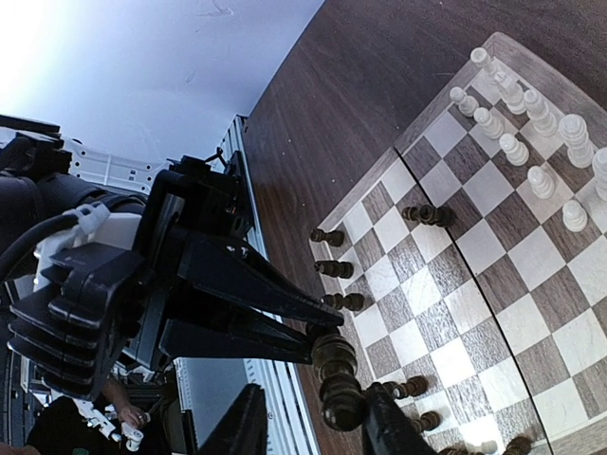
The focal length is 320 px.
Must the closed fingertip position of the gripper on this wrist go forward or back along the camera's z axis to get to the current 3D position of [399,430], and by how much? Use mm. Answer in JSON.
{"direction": "back", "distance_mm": 30}

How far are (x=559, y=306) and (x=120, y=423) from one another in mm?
971

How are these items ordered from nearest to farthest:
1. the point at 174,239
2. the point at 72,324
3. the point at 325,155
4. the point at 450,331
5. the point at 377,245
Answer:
the point at 72,324 < the point at 174,239 < the point at 450,331 < the point at 377,245 < the point at 325,155

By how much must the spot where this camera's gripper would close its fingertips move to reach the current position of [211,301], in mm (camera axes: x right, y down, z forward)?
(-52, -15, 67)

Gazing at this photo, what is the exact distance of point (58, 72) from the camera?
47.5cm

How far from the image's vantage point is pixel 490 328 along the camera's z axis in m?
0.182

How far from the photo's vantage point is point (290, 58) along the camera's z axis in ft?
1.798

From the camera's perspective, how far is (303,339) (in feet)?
0.478

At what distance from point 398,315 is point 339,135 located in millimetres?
238

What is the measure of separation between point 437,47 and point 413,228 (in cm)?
19.6

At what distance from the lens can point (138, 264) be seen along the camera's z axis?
3.63 inches

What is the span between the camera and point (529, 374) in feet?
0.499

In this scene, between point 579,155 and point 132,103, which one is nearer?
point 579,155

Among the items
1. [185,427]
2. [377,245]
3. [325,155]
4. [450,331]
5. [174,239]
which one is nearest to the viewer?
[174,239]

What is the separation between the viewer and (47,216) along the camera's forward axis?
0.437 ft

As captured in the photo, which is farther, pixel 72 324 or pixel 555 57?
pixel 555 57

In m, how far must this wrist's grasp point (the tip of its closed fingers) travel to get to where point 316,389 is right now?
0.285

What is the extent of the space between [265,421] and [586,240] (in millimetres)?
192

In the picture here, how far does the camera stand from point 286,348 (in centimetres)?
13.9

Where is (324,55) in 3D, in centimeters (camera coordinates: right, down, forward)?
(2.5, -26.2, 45.2)

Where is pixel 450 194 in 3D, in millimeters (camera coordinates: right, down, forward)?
(107, -23, 226)

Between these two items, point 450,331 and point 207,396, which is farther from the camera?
point 207,396

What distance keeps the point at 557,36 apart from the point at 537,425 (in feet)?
0.943

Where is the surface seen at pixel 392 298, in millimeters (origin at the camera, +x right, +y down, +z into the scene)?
(69, 60, 256)

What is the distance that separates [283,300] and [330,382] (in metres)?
0.049

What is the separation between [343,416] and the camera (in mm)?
80

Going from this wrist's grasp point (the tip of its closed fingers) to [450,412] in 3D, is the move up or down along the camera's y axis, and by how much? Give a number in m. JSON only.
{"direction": "down", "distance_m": 0.080}
